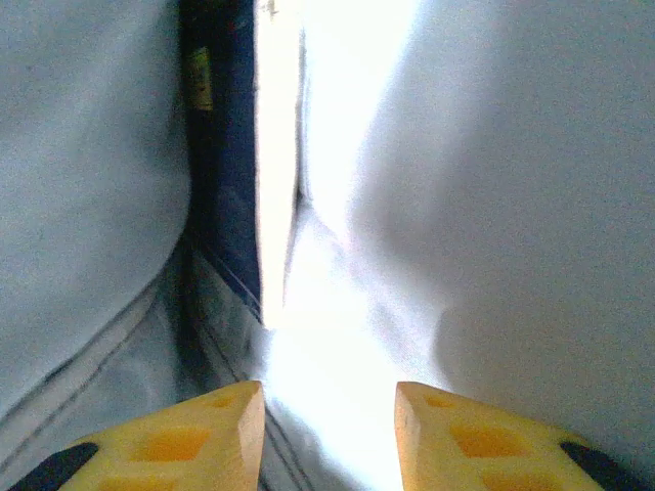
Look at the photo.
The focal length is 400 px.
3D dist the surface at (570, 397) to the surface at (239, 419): 58 millimetres
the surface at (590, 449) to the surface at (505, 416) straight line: 13 millimetres
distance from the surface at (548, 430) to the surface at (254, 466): 56 millimetres
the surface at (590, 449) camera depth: 63 millimetres
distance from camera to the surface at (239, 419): 72 millimetres
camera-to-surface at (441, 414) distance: 73 millimetres
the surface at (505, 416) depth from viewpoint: 72 millimetres
